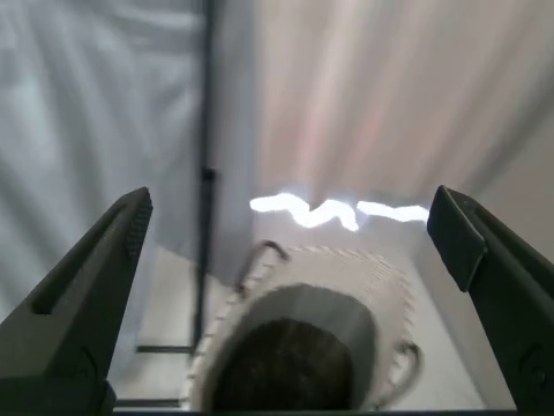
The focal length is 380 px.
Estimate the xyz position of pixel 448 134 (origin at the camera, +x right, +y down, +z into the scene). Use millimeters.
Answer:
(592, -255, 1308)

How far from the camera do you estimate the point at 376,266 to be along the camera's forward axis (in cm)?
88.2

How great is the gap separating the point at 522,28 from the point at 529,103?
280 millimetres

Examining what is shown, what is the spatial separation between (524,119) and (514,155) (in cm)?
12.4

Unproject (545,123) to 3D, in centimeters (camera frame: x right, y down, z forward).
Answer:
(86.3, -27.4, 121.9)

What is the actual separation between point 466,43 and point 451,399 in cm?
105.6

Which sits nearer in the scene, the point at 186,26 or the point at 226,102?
the point at 186,26

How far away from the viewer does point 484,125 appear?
128.0 cm

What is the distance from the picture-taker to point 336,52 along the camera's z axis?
1076 millimetres

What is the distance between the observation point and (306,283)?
3.074 feet

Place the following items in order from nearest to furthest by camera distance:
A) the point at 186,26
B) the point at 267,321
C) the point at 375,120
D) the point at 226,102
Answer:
the point at 186,26 < the point at 226,102 < the point at 267,321 < the point at 375,120

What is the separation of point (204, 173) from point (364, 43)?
0.764m

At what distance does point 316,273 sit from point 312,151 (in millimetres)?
568

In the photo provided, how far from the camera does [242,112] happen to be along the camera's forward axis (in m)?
0.523

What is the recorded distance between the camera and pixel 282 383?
3.429 feet

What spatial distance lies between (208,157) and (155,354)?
79.1cm

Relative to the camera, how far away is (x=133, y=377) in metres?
0.998

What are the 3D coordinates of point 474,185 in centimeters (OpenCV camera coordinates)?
(76.4, -8.8, 146.3)

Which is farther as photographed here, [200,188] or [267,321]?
[267,321]

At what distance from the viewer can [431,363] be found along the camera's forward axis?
1.225m

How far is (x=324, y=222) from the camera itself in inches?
61.63

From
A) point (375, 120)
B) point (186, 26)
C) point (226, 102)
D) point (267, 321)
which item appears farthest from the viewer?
point (375, 120)

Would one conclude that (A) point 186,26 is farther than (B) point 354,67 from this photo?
No
